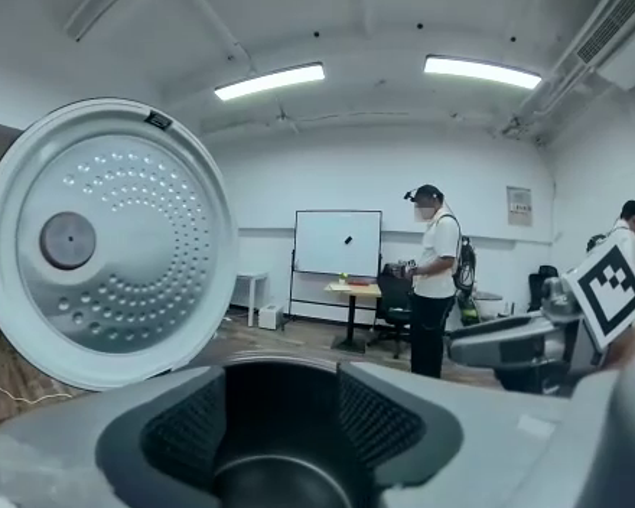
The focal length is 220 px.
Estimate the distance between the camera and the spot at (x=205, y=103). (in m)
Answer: 2.59
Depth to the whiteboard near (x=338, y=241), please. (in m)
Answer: 2.99
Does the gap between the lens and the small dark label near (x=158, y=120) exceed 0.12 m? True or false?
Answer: True
